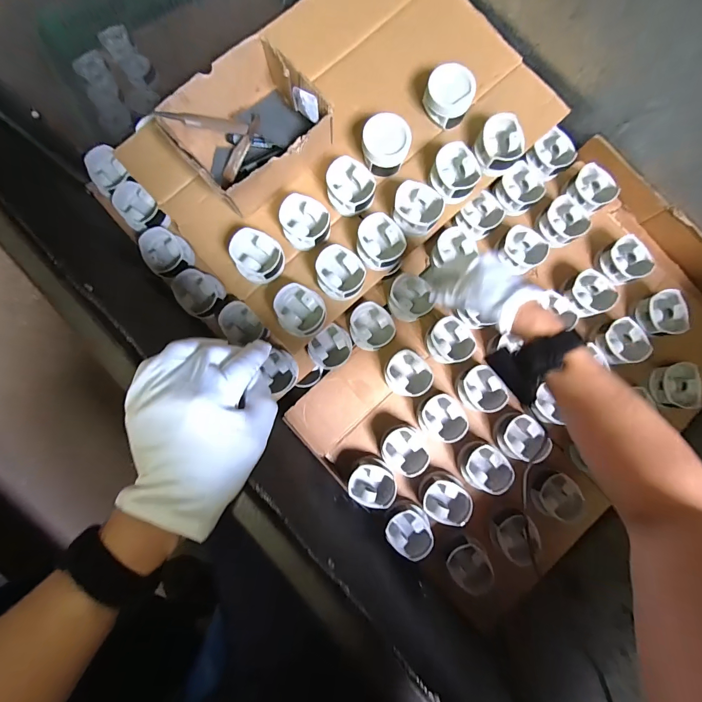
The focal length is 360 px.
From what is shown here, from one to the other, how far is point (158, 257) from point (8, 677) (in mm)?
561

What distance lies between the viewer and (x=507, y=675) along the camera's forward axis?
19.20 inches

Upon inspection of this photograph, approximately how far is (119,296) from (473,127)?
25.63 inches

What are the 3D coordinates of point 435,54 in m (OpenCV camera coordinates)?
(0.142, -0.499, 0.613)

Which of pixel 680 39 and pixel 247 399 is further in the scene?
pixel 680 39

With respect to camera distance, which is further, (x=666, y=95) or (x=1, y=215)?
(x=666, y=95)

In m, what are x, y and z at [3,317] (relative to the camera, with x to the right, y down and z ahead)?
(-0.948, -0.092, 0.994)

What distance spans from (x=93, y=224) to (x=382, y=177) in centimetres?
46.2

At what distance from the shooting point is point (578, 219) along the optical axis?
634 millimetres

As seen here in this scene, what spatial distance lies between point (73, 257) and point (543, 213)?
29.62 inches

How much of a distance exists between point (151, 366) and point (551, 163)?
713mm

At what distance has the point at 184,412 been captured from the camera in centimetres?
25.1

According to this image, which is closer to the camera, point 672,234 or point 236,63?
point 236,63

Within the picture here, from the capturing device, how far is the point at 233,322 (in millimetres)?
618

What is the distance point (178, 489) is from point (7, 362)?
1073 millimetres

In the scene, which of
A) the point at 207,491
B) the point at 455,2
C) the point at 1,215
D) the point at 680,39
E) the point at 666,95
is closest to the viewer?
the point at 207,491

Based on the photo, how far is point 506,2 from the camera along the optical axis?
59.8cm

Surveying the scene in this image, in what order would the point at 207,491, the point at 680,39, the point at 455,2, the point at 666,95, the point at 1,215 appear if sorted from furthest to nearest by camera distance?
the point at 455,2 → the point at 666,95 → the point at 680,39 → the point at 1,215 → the point at 207,491

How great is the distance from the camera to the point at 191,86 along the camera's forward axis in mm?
519

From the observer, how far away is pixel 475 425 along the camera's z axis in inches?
24.87

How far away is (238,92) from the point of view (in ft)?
1.89

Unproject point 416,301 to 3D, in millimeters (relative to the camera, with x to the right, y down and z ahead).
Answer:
(112, -84, 624)

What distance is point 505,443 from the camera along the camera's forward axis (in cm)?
60.1
